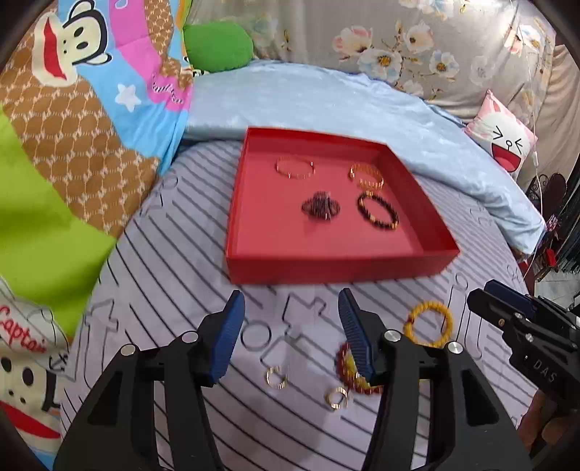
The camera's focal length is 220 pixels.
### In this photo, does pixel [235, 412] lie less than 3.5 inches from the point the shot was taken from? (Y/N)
N

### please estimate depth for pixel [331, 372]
6.2 inches

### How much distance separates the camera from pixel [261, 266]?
6.8 inches

